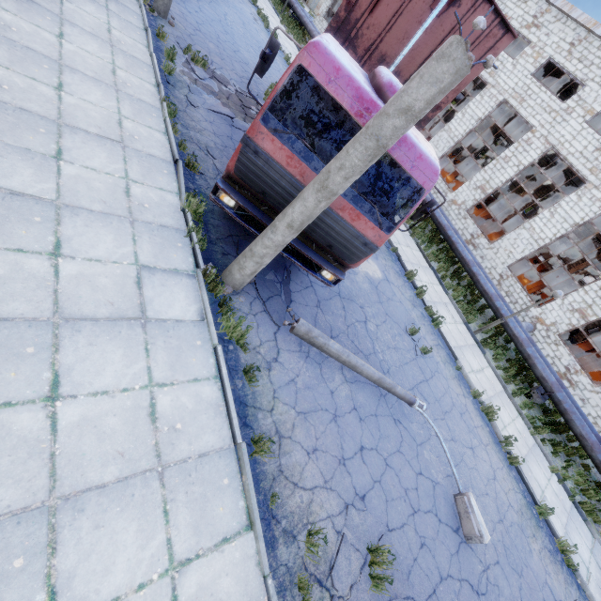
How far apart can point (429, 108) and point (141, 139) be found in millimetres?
5982

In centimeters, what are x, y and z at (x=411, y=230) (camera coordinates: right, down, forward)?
(567, -357, 1532)

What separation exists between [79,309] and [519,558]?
1037 cm

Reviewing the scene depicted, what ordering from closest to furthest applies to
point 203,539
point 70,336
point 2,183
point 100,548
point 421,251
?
point 100,548 < point 203,539 < point 70,336 < point 2,183 < point 421,251

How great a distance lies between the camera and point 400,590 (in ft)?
15.2

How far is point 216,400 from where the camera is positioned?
447 centimetres

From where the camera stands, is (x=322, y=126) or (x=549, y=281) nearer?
(x=322, y=126)

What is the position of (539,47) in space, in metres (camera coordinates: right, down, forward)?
(13.71, -14.51, 17.23)

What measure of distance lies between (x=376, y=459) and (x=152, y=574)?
4.05 metres

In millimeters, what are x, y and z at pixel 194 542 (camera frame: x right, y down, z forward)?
(-1208, 2765, 3436)

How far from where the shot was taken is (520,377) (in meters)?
13.9

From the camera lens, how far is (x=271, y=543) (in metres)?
3.92

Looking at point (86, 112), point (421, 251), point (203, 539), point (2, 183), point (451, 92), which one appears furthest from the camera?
point (421, 251)

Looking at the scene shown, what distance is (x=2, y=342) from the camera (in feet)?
10.9

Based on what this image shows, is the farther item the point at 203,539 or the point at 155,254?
the point at 155,254

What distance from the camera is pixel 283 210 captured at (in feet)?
15.2

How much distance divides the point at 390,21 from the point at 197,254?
6.17 metres

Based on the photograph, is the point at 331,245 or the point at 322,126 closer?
the point at 331,245

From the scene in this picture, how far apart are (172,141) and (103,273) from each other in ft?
13.5

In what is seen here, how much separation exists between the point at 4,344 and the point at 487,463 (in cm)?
1060

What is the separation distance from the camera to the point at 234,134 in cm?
923

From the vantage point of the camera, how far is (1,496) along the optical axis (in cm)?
274

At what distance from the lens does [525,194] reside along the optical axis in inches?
1253
